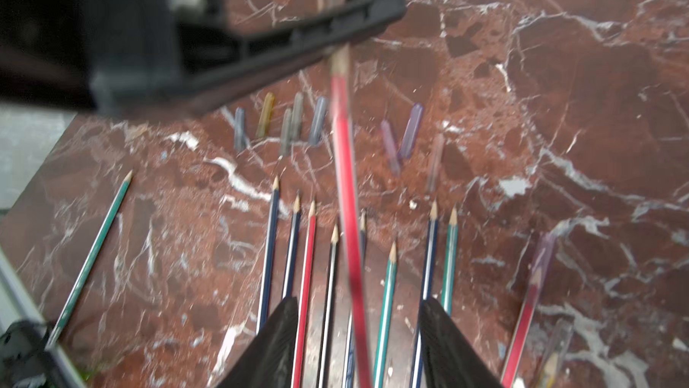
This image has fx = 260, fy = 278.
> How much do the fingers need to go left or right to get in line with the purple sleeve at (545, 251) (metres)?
0.132 m to the right
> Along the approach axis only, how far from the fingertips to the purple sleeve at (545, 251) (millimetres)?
74 mm
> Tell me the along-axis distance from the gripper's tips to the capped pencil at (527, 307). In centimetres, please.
5.2 cm
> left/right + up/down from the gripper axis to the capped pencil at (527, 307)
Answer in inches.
4.5 in to the right, then 2.8 in down
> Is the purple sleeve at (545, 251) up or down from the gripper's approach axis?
down
